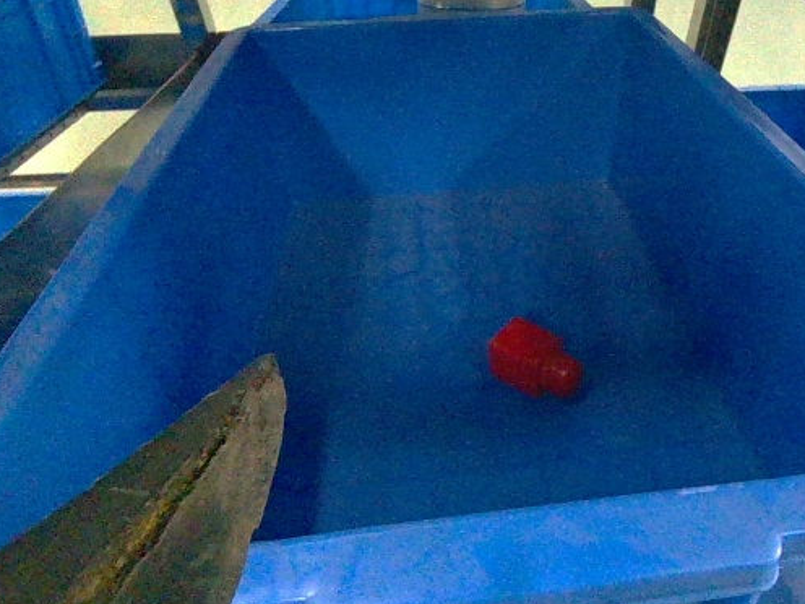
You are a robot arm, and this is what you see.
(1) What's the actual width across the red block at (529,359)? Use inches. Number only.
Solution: 1.6
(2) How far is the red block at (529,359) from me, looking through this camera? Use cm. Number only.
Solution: 41.2
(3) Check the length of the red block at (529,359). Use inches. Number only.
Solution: 2.5
